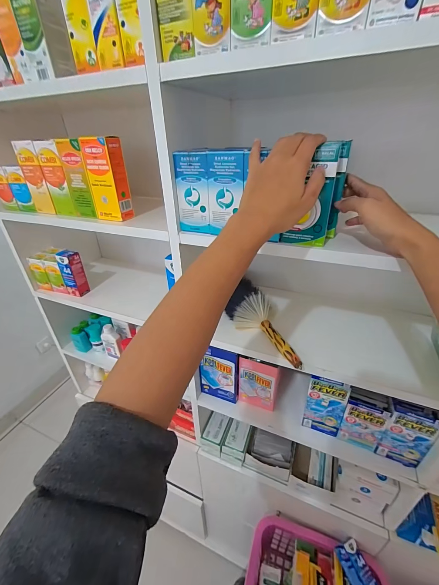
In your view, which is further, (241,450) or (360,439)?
(241,450)

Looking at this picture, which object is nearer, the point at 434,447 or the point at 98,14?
the point at 98,14

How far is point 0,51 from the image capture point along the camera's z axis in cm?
42.5

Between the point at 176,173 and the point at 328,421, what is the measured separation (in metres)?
0.572

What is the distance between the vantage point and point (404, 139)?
1.492ft

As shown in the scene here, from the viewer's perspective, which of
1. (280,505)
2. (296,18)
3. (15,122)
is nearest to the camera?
(296,18)

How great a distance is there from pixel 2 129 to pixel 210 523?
155.0cm

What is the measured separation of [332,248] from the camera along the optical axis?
405 mm

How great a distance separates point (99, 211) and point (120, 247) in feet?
1.334

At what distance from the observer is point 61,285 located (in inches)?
27.26

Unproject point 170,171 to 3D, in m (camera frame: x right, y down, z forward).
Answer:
(-0.075, -0.184, 0.392)

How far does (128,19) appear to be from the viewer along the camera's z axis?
0.329 metres

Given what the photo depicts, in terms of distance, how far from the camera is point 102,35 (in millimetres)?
345

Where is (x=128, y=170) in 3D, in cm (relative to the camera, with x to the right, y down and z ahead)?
(-30.3, -40.6, 86.1)

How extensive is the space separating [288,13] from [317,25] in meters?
0.032

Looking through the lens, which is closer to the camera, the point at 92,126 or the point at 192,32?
the point at 192,32

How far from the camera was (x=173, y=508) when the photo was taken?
1.076 metres

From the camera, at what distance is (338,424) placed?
0.543 metres

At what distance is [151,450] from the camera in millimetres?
175

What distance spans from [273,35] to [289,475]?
2.787 ft

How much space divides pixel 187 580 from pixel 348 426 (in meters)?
1.048

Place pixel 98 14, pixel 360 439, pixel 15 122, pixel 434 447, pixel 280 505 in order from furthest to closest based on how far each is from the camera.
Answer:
pixel 280 505 > pixel 15 122 > pixel 360 439 > pixel 434 447 > pixel 98 14

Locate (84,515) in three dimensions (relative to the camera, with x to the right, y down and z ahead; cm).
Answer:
(-7.2, 11.9, 13.8)
